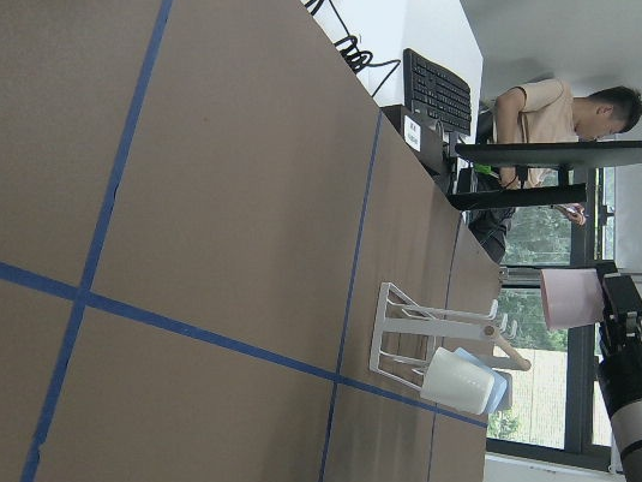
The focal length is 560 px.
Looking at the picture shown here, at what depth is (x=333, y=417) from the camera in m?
0.702

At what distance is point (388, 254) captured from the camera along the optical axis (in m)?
0.856

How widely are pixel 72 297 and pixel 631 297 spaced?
558mm

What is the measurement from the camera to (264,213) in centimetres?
58.5

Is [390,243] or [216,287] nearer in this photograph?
[216,287]

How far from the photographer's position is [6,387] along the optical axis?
0.349 m

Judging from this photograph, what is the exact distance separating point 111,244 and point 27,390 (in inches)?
4.54

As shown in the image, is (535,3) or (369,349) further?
(535,3)

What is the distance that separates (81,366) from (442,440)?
0.830 m

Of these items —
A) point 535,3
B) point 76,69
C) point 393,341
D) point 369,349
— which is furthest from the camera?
point 535,3

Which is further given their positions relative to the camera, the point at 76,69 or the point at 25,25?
the point at 76,69

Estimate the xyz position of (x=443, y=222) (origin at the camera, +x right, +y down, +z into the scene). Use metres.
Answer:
(0.237, -0.035, 1.079)

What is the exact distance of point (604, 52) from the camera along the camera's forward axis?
243.3 centimetres

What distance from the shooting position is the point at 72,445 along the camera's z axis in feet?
1.270

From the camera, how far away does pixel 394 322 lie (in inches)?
31.41

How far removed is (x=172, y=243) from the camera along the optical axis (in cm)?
47.2

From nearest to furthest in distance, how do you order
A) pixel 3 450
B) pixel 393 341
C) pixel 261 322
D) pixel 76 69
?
pixel 3 450
pixel 76 69
pixel 261 322
pixel 393 341

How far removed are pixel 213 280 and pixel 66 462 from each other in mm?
192

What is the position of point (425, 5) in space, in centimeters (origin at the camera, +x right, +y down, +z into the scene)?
(24.2, -54.5, 130.2)

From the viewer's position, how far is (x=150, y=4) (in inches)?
17.97

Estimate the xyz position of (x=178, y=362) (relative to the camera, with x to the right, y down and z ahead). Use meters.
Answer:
(-0.122, 0.103, 0.475)

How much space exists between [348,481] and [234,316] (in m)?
0.336

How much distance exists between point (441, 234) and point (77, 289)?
783 mm
